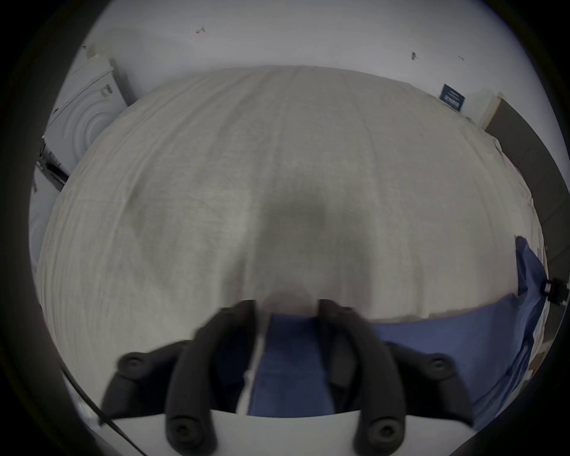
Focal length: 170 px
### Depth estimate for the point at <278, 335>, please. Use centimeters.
It's roughly 10.0 centimeters from the lens.

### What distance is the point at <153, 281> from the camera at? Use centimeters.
I'd say 11.6 centimeters.

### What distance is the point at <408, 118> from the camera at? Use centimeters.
The point at <408, 118> sits about 23.7 centimeters away.

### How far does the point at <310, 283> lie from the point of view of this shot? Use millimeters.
That's 116 millimeters.

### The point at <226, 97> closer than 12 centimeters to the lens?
No

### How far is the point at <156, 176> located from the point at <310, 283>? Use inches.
roughly 8.6 inches

